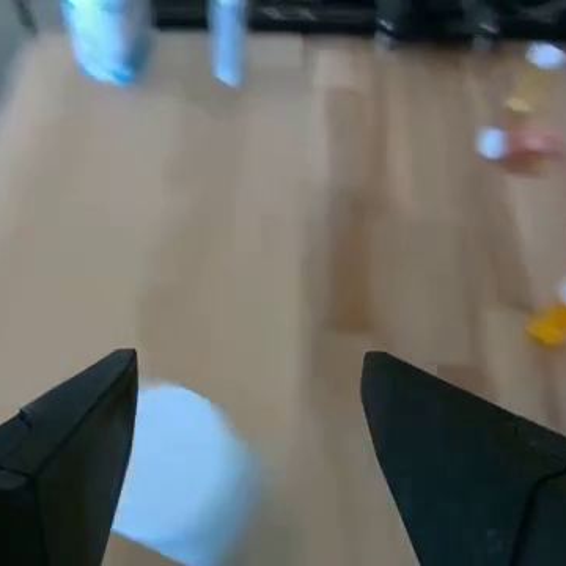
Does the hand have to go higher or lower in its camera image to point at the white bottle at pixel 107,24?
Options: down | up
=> up
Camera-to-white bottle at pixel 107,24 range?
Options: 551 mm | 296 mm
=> 296 mm
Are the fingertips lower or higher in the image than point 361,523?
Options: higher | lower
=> higher
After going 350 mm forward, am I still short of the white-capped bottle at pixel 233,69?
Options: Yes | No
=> No
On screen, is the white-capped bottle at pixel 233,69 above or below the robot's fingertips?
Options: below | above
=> above
